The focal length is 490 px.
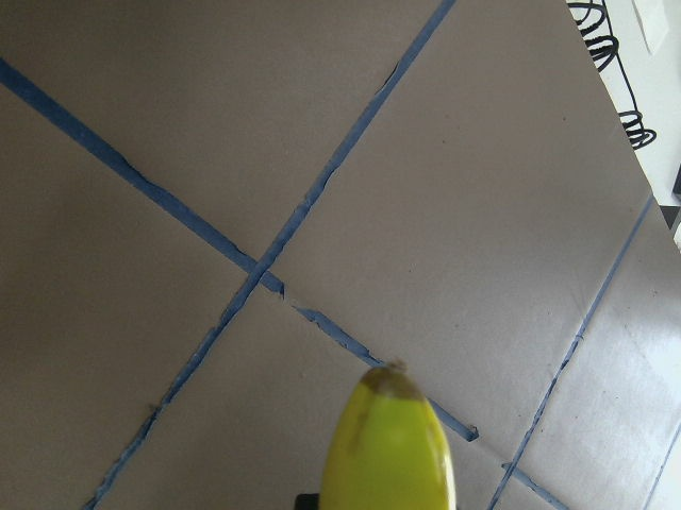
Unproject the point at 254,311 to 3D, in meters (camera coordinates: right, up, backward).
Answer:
(-0.060, -0.038, -0.346)

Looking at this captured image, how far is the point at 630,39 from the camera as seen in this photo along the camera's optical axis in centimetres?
73.7

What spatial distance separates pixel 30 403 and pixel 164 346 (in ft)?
0.252

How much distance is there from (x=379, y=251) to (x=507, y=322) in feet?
0.625

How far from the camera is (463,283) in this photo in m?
0.464

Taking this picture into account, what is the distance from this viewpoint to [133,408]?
0.308m

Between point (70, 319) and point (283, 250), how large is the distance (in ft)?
0.456

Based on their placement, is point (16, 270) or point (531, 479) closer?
point (16, 270)

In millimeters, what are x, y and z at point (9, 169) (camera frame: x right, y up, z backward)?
(-171, 46, -254)

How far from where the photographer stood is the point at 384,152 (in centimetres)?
38.9

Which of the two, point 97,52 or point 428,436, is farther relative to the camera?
point 97,52

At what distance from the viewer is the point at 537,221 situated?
0.515 metres

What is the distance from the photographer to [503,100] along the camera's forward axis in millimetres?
459

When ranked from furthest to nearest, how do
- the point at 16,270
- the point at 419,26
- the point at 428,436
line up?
the point at 419,26 → the point at 16,270 → the point at 428,436

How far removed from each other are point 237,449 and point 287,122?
234mm

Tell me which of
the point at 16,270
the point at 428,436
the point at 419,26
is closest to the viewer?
the point at 428,436

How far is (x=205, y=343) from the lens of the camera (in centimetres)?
32.9

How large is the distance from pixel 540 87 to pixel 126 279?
1.367 feet

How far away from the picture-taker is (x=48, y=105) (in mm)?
260

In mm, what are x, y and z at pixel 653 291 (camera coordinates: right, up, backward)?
(436, -47, -688)

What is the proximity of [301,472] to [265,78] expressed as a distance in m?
0.294

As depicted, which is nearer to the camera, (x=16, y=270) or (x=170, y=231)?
(x=16, y=270)

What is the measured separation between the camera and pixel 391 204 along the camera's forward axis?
40.1 centimetres
